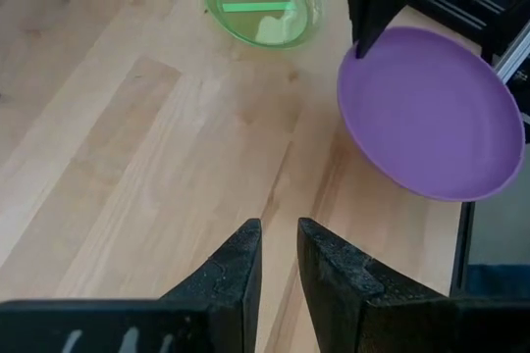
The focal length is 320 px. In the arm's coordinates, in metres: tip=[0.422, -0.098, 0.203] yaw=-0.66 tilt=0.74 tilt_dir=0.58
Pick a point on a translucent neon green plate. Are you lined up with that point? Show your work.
Translucent neon green plate: pixel (269, 24)
Spot straight below the gripper: (204, 271)
Gap right in the image ≈ 0.066 m
Gap up in the image ≈ 0.300 m
Image right, in the arm's axes = (cos(yaw), sin(yaw)) = (cos(-0.66), sin(-0.66)) = (0.790, -0.613)
Image up, in the arm's axes = (-sin(yaw), cos(yaw)) = (0.613, 0.790)
Move = gap right × image right + gap up × image up = 0.066 × (0.790, -0.613) + 0.300 × (0.613, 0.790) = (0.236, 0.197) m
Goal = tip + move = (0.422, -0.098) + (0.236, 0.197) = (0.658, 0.099) m
Length of the move = √(0.236² + 0.197²) = 0.307 m
Lined up (within 0.02 m)? 0.307 ≥ 0.02, so no
